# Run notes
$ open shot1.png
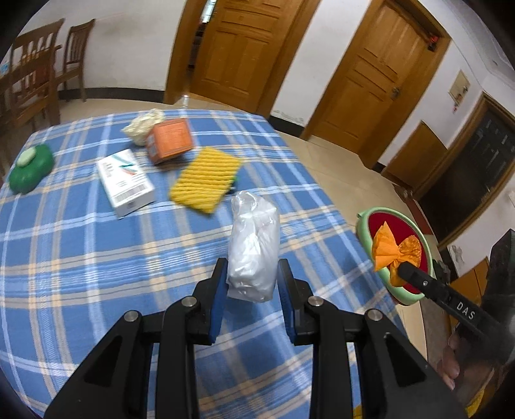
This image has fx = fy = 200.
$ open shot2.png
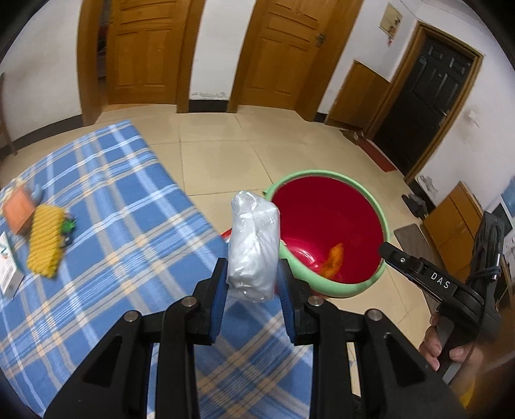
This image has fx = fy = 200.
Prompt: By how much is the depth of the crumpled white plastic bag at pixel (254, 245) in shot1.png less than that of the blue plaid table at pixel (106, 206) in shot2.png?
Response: 8.2 centimeters

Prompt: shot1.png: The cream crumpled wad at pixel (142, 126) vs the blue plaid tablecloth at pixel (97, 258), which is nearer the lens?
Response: the blue plaid tablecloth

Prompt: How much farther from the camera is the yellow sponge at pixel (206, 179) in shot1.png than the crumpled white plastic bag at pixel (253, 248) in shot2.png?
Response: 10.6 centimeters

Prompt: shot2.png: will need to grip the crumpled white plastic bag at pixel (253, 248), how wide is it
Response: 3.2 centimeters

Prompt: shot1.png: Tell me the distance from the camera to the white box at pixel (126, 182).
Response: 18.2 centimeters

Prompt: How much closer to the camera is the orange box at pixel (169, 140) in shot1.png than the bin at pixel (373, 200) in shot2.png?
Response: 13.6 centimeters

